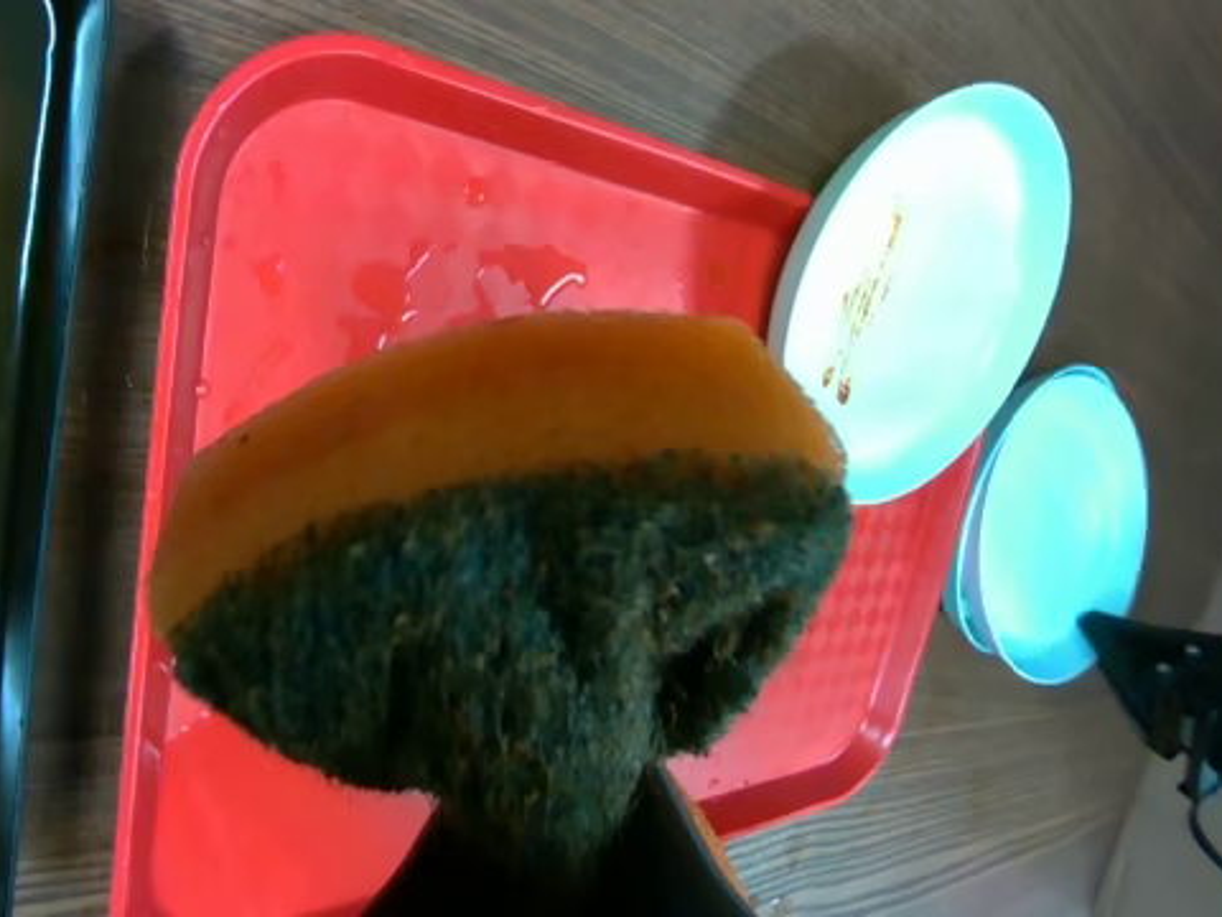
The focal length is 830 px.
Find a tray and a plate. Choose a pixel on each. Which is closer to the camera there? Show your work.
Tray: pixel (408, 202), depth ≈ 24.8 cm
Plate: pixel (1055, 543), depth ≈ 54.4 cm
Compare the depths: 24.8 < 54.4
Closer to the camera: tray
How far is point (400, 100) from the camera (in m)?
0.235
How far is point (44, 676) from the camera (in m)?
0.226
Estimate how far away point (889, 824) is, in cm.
52.5
